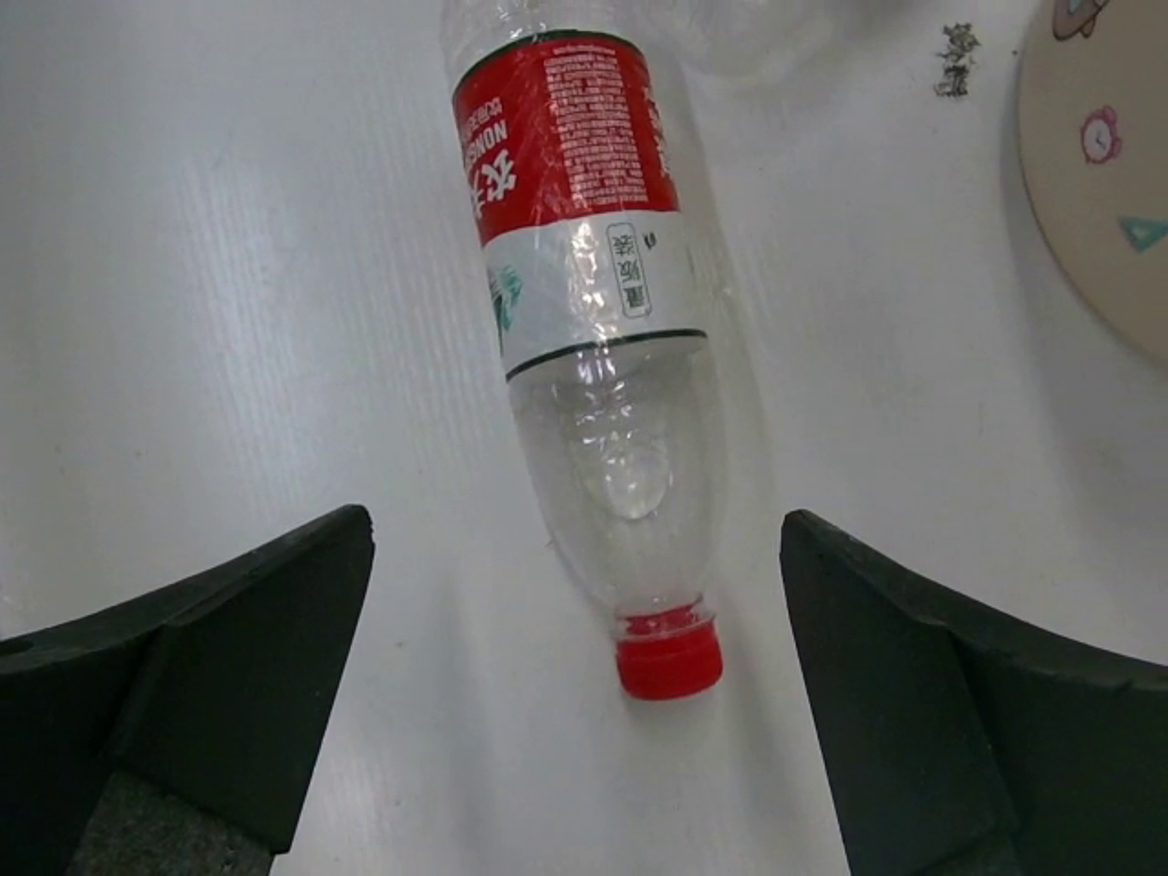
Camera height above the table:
9.9 in
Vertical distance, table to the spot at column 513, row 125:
2.3 in
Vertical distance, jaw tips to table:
4.0 in
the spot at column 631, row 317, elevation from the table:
2.3 in
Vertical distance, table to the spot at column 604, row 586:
1.4 in
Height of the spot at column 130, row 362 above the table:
0.0 in
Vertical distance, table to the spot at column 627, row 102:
2.1 in
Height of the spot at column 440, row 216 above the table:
0.0 in
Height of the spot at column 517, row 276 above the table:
2.1 in
